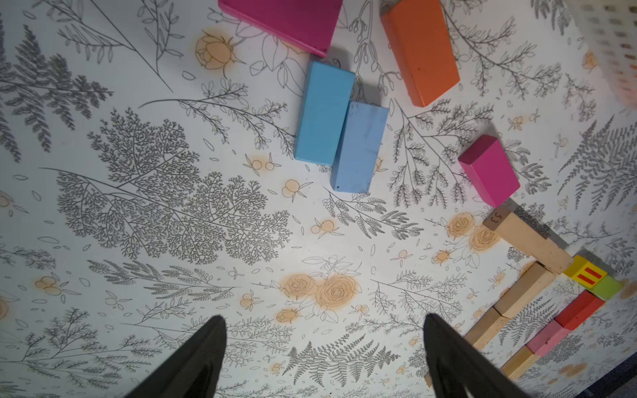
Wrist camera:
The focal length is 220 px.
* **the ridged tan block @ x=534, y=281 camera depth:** 27 centimeters
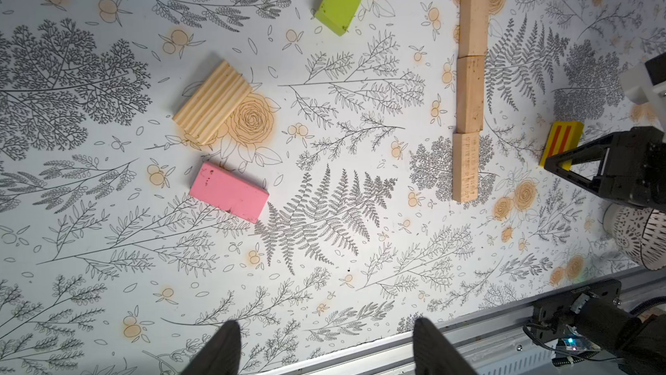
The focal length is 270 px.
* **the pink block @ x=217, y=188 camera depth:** 22 centimeters
